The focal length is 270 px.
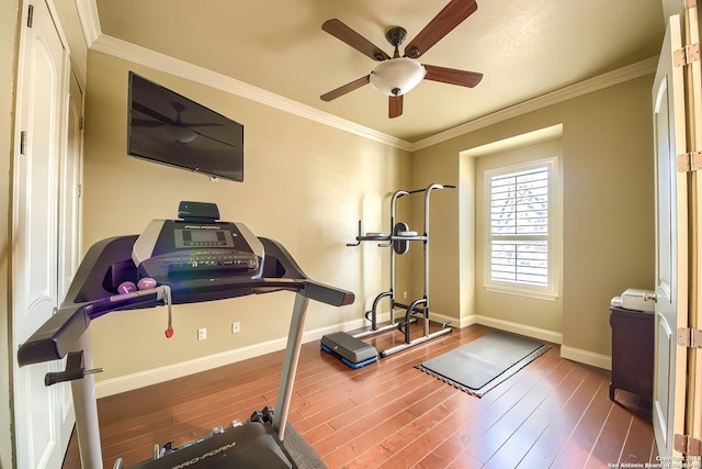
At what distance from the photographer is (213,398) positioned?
7.09 feet

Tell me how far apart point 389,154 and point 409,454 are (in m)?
3.74

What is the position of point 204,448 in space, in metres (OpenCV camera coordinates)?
(-0.70, 1.03, 1.31)

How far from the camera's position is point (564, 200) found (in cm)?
293

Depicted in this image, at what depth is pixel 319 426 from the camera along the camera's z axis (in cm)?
185

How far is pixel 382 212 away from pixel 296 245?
157cm

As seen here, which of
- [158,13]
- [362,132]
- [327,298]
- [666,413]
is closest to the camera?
[327,298]

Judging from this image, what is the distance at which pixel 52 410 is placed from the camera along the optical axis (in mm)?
1374

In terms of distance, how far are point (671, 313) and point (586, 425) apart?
3.35ft

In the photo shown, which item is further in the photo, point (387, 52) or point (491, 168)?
point (491, 168)

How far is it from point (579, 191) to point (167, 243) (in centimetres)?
359

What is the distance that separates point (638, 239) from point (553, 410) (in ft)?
5.75

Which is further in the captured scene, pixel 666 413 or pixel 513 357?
pixel 513 357

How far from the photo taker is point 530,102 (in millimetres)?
3172

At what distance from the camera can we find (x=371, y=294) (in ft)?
13.1

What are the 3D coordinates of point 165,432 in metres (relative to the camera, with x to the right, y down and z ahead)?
(-1.21, 1.29, 1.78)

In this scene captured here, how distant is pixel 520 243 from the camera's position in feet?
12.1

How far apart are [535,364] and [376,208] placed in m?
2.64

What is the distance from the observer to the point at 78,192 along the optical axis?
1.97 metres

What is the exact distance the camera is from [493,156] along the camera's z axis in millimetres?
4008

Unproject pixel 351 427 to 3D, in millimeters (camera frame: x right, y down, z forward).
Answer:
(4, 1307, 1843)

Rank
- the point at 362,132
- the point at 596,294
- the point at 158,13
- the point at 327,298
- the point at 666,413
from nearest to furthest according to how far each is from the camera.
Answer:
the point at 327,298 → the point at 666,413 → the point at 158,13 → the point at 596,294 → the point at 362,132

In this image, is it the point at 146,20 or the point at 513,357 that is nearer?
the point at 146,20
